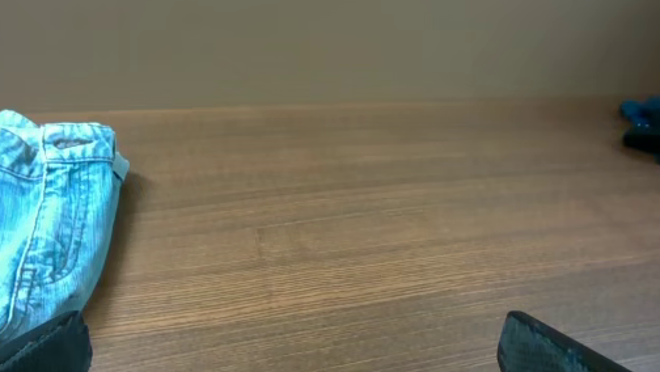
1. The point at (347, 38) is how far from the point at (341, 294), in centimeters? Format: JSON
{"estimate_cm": 40.0}
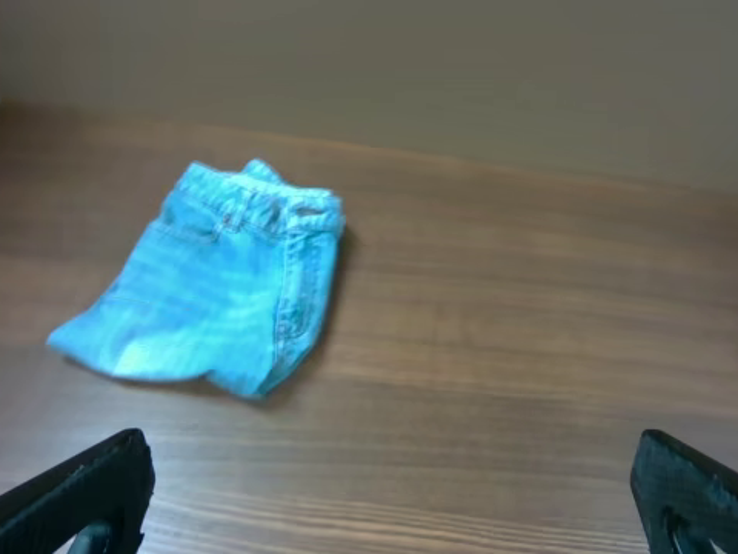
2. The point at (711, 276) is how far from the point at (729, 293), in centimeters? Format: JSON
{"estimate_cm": 3.1}
